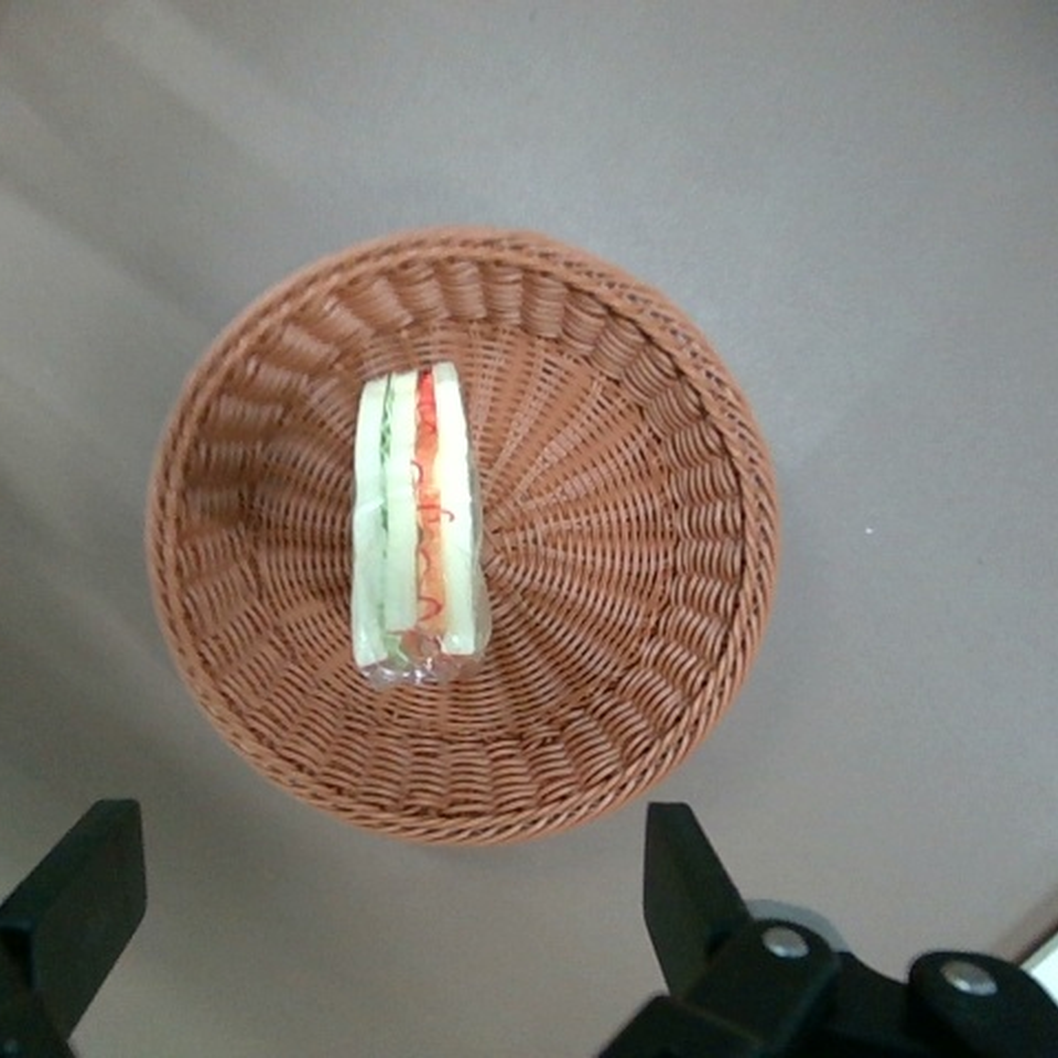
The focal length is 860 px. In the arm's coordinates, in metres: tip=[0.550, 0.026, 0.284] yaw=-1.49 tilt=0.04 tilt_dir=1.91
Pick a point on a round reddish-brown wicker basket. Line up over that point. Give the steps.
Round reddish-brown wicker basket: at (618, 441)
Where the gripper would land: (449, 594)
Gap right in the picture: about 0.080 m
Gap up in the picture: about 0.053 m
Picture right, in the arm's axes = (cos(yaw), sin(yaw)) = (cos(-1.49), sin(-1.49)) = (0.081, -0.997)
Picture up, in the arm's axes = (-sin(yaw), cos(yaw)) = (0.997, 0.081)
Move = gap right * picture right + gap up * picture up = 0.080 * (0.081, -0.997) + 0.053 * (0.997, 0.081) = (0.059, -0.075) m
Target = tip + move = (0.550, 0.026) + (0.059, -0.075) = (0.609, -0.049) m
Length of the move = sqrt(0.059^2 + (-0.075)^2) = 0.095 m
Lined up already (within 0.02 m)? 0.095 >= 0.02, so no
